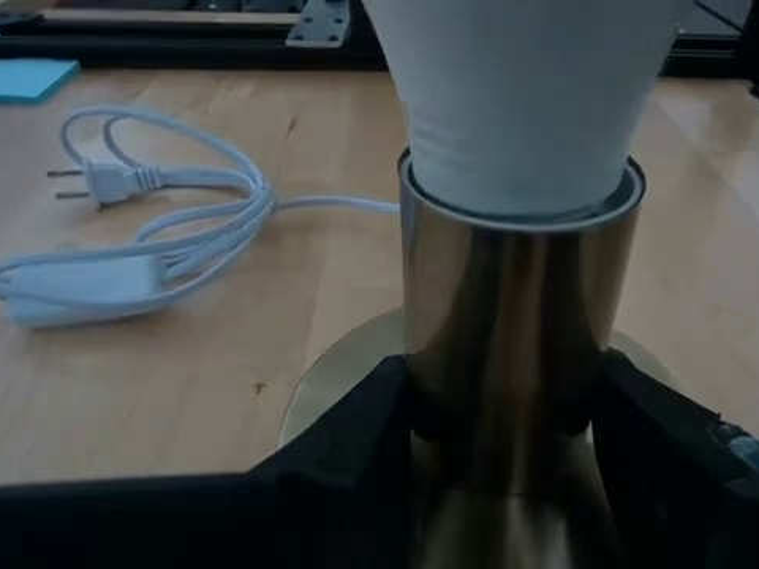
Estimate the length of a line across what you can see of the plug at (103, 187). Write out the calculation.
Physical size ≈ 2.3 cm
Opposite edges: (102, 205), (106, 164)
Apparent size = √((106 - 102)² + (205 - 164)²) = 41 px
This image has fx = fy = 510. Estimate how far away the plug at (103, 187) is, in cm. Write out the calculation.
Distance = focal length × physical size / apparent size = 510 × 2.3 / 41 = 28.6 cm
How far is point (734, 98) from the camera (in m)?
0.454
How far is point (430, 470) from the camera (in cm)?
9.9
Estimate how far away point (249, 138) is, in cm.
35.6
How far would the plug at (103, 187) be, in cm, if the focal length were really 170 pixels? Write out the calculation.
Distance = focal length × physical size / apparent size = 170 × 2.3 / 41 = 9.5 cm
